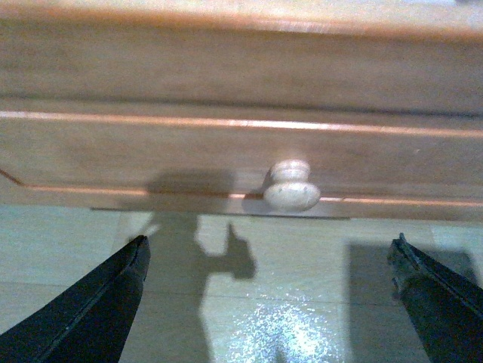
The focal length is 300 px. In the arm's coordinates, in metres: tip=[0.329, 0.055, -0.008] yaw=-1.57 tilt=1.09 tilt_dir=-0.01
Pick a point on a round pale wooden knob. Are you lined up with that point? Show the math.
Round pale wooden knob: at (292, 187)
Where the gripper would land if lowered straight down: (234, 341)
Offset right in the picture ~ 0.011 m
Offset up in the picture ~ 0.026 m
Picture right, in the arm's axes = (cos(yaw), sin(yaw)) = (cos(-1.57), sin(-1.57)) = (0.001, -1.000)
Picture up, in the arm's axes = (-sin(yaw), cos(yaw)) = (1.000, 0.001)
Move = offset right * picture right + offset up * picture up = 0.011 * (0.001, -1.000) + 0.026 * (1.000, 0.001) = (0.026, -0.011) m
New position = tip + move = (0.329, 0.055) + (0.026, -0.011) = (0.355, 0.044) m
Distance to move = sqrt(0.026**2 + (-0.011)**2) = 0.028 m
Lined up (within 0.02 m)? 0.028 >= 0.02, so no
